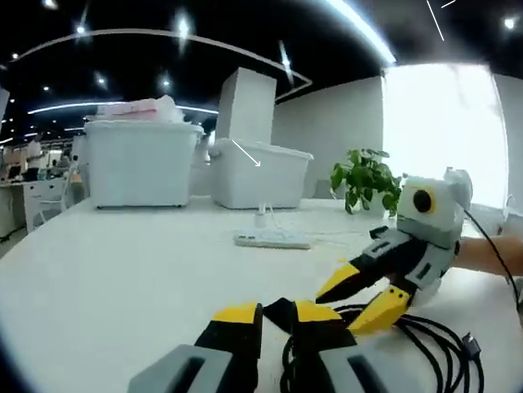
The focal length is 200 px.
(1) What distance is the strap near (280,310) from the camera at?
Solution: about 6.8 inches
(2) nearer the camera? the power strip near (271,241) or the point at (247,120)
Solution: the power strip near (271,241)
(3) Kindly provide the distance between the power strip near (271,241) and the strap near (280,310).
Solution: about 7.5 inches
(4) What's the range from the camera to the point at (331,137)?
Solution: about 119.4 inches
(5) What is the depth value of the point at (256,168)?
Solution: about 27.9 inches
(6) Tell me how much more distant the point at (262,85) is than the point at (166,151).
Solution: about 95.4 inches
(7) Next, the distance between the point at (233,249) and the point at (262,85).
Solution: about 131.1 inches
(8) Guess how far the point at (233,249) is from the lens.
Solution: about 13.1 inches
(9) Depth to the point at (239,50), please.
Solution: about 90.6 inches
